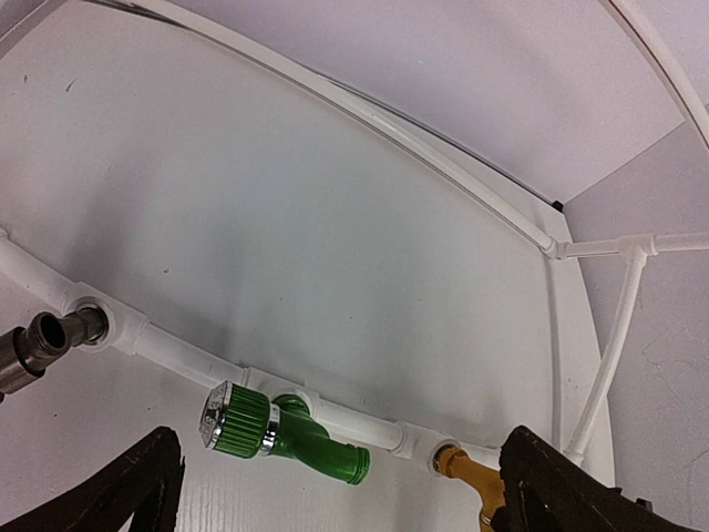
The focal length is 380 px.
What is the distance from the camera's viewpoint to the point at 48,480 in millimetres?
181

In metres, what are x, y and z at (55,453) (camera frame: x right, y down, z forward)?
(-0.211, 0.142, 0.194)

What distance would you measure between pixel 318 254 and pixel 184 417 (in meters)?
0.210

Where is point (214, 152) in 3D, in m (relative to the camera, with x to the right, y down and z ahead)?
(-0.142, -0.116, 0.384)

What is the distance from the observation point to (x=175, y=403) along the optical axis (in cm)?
26.0

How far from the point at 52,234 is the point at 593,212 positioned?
97.2 centimetres

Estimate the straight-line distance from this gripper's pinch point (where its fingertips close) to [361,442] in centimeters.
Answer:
25.7

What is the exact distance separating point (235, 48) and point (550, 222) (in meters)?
0.695

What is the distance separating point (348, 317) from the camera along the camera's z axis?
37.7 cm

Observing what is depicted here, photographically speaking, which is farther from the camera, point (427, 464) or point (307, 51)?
point (307, 51)

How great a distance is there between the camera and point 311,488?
280mm

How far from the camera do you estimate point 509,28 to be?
47.0 cm

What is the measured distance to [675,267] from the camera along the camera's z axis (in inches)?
21.45

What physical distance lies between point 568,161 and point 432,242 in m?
0.460

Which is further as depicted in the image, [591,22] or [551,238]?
[551,238]

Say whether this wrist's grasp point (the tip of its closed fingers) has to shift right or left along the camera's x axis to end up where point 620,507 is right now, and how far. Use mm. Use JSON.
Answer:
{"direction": "right", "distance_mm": 54}

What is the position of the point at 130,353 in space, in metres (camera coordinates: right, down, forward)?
(-0.162, 0.070, 0.247)

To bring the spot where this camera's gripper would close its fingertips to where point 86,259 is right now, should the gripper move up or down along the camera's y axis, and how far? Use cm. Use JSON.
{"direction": "up", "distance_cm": 5.1}

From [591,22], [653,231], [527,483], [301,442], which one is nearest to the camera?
[527,483]

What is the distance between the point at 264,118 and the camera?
1.456ft

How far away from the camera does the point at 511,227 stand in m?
0.624

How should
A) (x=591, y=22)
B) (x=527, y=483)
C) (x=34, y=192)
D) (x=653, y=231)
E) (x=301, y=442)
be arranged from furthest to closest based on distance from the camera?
(x=653, y=231), (x=591, y=22), (x=34, y=192), (x=301, y=442), (x=527, y=483)

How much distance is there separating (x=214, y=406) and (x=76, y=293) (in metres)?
0.158

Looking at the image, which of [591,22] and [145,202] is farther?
[591,22]

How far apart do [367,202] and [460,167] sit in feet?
0.678

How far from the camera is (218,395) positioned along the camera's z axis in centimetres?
17.6

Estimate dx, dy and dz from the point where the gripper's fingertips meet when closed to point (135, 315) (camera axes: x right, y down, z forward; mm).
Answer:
(-157, -10, 158)
